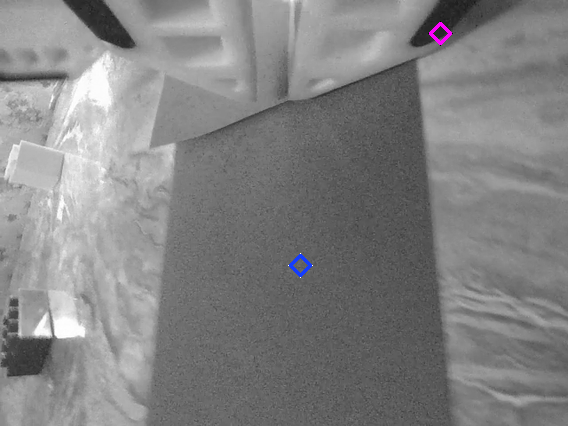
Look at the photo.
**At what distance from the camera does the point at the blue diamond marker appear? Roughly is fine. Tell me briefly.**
3 inches or so.

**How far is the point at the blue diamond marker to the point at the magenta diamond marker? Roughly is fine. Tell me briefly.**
Estimated: 2 inches.

